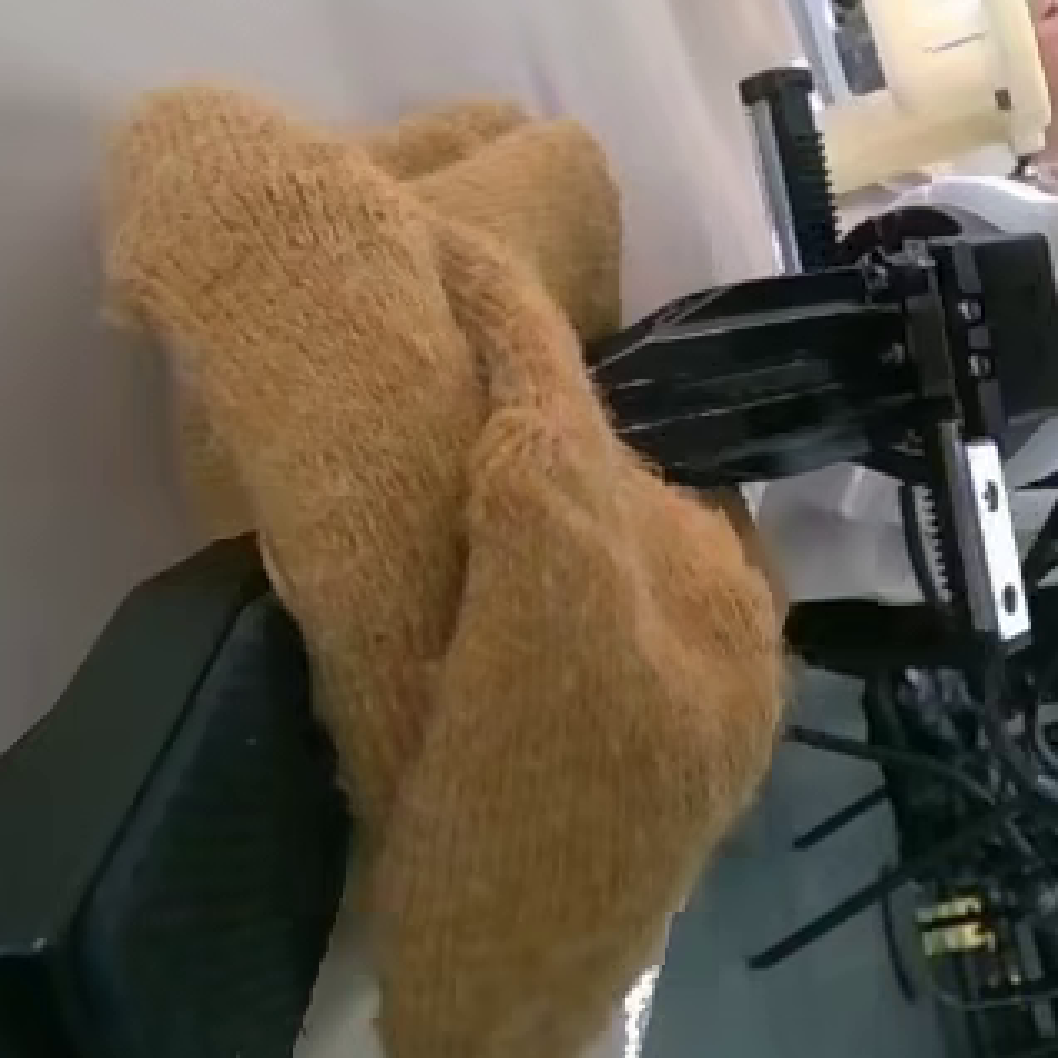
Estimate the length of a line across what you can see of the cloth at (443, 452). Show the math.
Real size ≈ 6.3 cm
Opposite edges: (328, 135), (634, 976)
Size in the image = √((634 - 328)² + (976 - 135)²) = 895 px
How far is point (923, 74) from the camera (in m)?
0.431
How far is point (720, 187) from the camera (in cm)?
39.5
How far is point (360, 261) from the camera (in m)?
0.090
